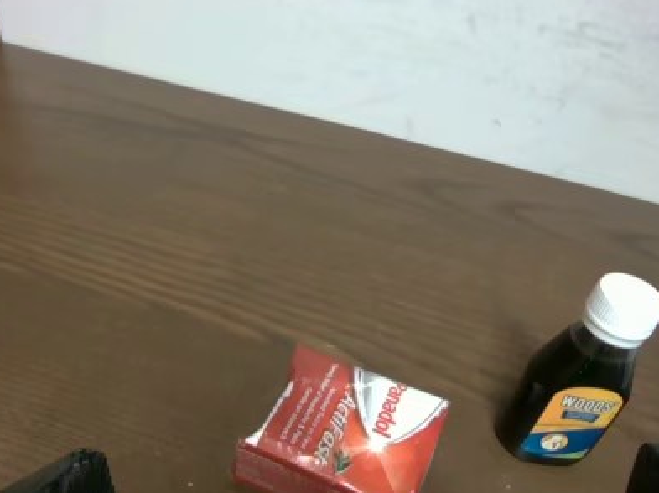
Suppose the picture is drawn on a screen starting at its top row. Which shows up first, the small dark bottle at (572,396) or the white cap at (624,306)? Return JSON. -> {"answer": "the white cap"}
Want the small dark bottle at (572,396) farther from the image centre? Push it from which side, right or left? Return JSON. -> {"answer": "left"}
If the robot turns its camera a little to the right, does the white cap at (624,306) move toward the middle of the view? Return JSON. -> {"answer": "yes"}
If the white cap at (624,306) were slid left in the camera's view with the gripper held still, would the two get closer? Return JSON. -> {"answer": "yes"}
